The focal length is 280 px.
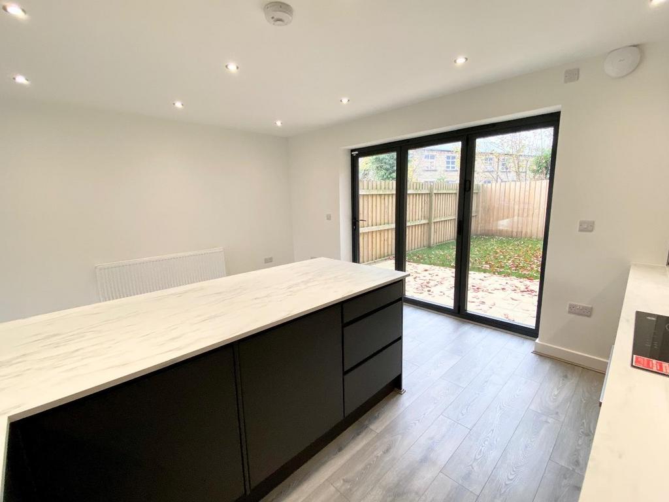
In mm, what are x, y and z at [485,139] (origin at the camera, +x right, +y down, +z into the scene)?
(1618, -1192, 3047)

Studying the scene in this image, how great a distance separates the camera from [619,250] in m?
2.27

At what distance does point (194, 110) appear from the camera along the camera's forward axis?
11.0ft

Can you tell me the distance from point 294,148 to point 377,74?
258cm

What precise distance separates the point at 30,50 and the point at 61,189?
152 cm

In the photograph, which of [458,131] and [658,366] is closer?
[658,366]

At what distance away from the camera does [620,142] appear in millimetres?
2182

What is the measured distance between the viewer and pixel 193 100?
119 inches

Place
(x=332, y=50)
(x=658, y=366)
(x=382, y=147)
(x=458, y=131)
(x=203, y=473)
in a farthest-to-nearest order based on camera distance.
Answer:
(x=382, y=147) → (x=458, y=131) → (x=332, y=50) → (x=203, y=473) → (x=658, y=366)

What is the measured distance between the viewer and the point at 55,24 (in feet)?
5.62

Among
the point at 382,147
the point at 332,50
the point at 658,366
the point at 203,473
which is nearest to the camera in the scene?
the point at 658,366

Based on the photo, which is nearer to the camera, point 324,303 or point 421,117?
point 324,303

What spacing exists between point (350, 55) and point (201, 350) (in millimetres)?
2254

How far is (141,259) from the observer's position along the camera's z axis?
11.7 ft

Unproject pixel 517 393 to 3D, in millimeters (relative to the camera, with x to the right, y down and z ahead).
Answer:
(1393, 1084, 2172)

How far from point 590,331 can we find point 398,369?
69.6 inches

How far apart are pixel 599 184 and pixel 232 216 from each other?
13.9 ft

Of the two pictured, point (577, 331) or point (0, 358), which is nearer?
point (0, 358)

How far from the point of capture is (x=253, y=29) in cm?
182

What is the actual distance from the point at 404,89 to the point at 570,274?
2321 mm

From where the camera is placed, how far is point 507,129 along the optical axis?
2.86m

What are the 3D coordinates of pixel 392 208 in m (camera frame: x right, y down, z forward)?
(0.81, -0.60, 3.98)

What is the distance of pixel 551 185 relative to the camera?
2676 mm
